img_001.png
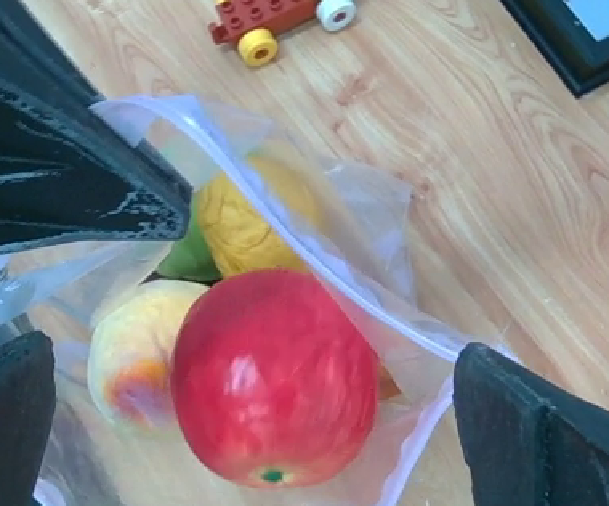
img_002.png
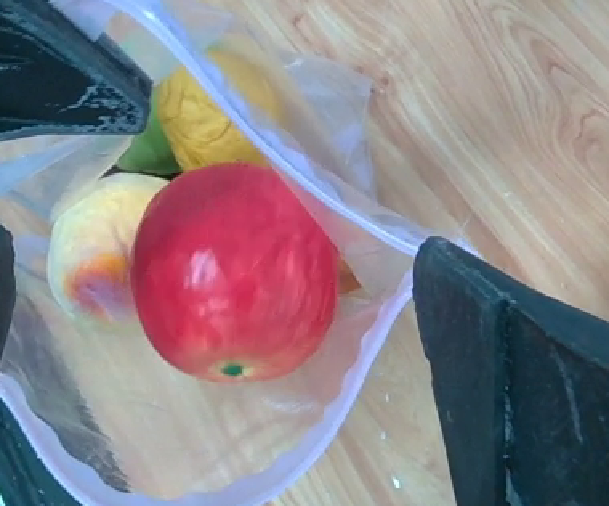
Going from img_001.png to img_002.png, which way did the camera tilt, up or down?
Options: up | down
down
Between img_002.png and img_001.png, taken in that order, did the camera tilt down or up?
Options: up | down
up
